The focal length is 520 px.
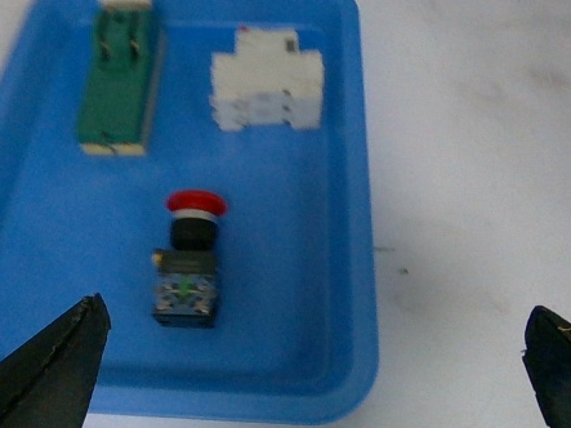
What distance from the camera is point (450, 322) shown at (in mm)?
318

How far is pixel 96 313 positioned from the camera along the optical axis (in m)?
0.093

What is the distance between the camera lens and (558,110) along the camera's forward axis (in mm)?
395

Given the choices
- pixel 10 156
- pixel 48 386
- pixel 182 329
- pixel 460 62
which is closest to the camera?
pixel 48 386

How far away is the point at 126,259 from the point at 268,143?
12.9cm

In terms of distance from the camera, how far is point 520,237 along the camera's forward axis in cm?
34.5

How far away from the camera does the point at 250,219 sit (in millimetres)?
345

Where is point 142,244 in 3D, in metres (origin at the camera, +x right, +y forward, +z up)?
(-0.094, 0.335, -0.020)

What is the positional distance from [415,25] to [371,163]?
0.147 meters

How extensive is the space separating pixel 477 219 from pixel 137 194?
23.2 cm

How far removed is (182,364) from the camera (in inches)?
11.85

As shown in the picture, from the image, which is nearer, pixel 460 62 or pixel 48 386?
pixel 48 386

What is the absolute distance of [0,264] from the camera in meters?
0.326

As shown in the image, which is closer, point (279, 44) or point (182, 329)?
point (182, 329)

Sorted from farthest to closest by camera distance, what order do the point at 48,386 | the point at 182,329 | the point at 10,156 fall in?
the point at 10,156, the point at 182,329, the point at 48,386

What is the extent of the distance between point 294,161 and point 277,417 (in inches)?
6.87

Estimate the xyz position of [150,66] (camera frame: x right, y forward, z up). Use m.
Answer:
(-0.101, 0.376, 0.110)

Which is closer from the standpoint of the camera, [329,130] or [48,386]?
[48,386]

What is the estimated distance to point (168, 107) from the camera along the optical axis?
38.6cm

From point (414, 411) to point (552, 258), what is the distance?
0.449 feet

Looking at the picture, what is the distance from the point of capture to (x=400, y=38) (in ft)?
1.395

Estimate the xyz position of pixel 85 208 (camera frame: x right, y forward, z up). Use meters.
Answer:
(-0.137, 0.346, 0.004)

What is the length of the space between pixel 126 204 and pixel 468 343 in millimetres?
235
